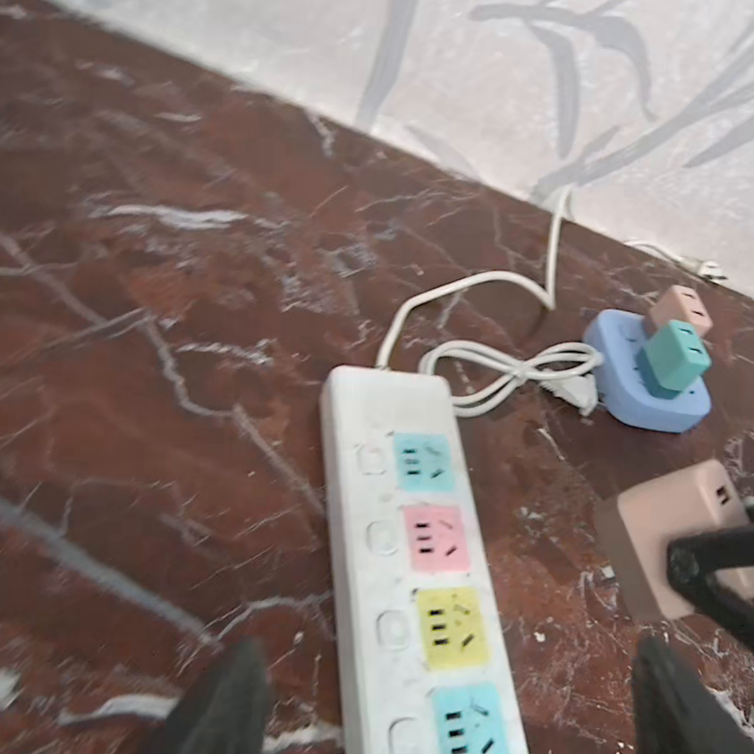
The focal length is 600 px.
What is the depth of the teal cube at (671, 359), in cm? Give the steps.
Physical span ≈ 4.9 cm
Edge pixels: (648, 381), (697, 335)
Span in pixels = sqrt((697 - 648)^2 + (381 - 335)^2) = 67 px
Depth = focal length * physical span / span in pixels = 600 * 4.9 / 67 = 43.9 cm
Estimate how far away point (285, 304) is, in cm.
41.5
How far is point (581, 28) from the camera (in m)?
0.562
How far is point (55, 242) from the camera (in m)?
0.368
